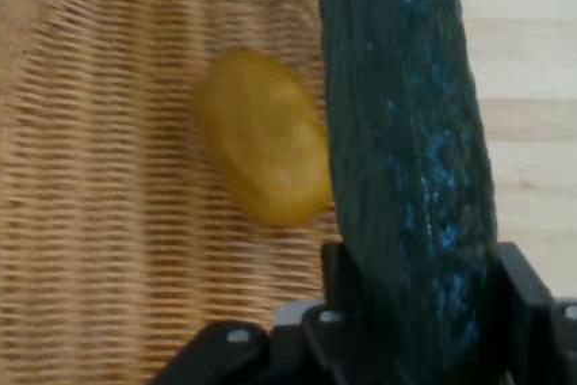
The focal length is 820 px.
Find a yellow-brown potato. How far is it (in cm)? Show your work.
Pixel: (259, 117)
Edges: (227, 55), (307, 220)
Span in pixels = sqrt((307 - 227)^2 + (220 - 55)^2) = 183 px
True span: about 8.3 cm
Depth = focal length * true span / span in pixels = 820 * 8.3 / 183 = 37.2 cm
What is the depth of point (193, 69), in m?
0.43
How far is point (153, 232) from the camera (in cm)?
40.0
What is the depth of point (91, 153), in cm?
41.0
